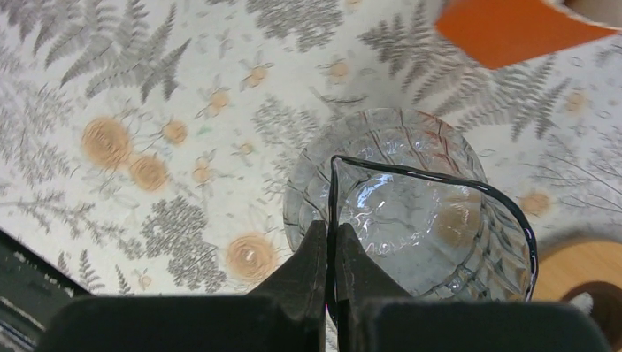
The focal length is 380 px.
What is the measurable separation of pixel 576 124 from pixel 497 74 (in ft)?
0.232

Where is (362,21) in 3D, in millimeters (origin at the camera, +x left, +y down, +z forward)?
(-38, -114, 282)

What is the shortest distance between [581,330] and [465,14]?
0.234m

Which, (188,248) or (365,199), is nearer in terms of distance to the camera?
(365,199)

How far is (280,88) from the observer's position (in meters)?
0.294

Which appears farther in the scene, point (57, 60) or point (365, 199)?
point (57, 60)

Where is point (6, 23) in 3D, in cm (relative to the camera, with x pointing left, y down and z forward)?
(23.4, -11.7, 31.0)

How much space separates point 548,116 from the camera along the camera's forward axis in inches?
10.85

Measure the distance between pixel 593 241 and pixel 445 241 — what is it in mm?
166

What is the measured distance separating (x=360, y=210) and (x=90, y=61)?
25.2 cm

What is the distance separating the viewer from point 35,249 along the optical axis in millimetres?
330

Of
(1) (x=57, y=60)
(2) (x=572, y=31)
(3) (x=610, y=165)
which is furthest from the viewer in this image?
(1) (x=57, y=60)

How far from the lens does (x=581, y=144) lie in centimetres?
27.5

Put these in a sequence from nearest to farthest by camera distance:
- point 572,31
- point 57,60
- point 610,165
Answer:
point 572,31, point 610,165, point 57,60

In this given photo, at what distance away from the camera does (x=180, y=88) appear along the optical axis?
0.989ft

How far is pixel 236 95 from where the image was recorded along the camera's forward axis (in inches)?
11.73

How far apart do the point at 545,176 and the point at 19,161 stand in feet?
1.368

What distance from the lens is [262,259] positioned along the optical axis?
1.019ft

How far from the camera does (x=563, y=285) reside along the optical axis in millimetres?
263

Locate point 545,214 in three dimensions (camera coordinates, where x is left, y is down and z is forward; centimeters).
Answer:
(-18.2, 3.0, 28.4)

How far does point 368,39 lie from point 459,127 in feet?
0.312

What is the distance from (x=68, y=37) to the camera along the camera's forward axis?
306 mm

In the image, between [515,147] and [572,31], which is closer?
[572,31]
